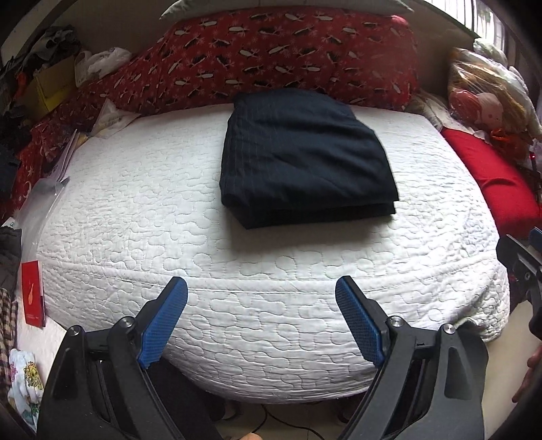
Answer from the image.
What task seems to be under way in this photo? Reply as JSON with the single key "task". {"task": "folding fabric items"}
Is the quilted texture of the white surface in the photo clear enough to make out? Yes, the quilted texture is clearly visible.
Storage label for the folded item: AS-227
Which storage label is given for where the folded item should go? The storage label given for the folded item is AS-227.
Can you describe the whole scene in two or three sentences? A folded dark fabric item lies on a white quilted surface, with a long red patterned fabric item behind it. Piles of belongings, including bags and clothes, crowd the sides. Two black gripper arms with blue pads reach in from the bottom of the view.
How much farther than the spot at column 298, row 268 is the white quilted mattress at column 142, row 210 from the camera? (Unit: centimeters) 5.0 cm
